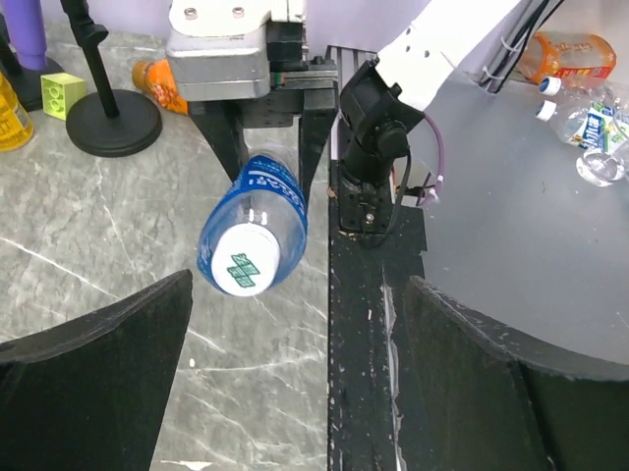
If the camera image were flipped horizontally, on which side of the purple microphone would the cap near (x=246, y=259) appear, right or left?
left

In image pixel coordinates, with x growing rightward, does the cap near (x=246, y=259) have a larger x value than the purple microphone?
yes

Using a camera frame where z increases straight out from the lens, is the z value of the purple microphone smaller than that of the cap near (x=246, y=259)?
no

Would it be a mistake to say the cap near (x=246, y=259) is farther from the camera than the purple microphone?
yes

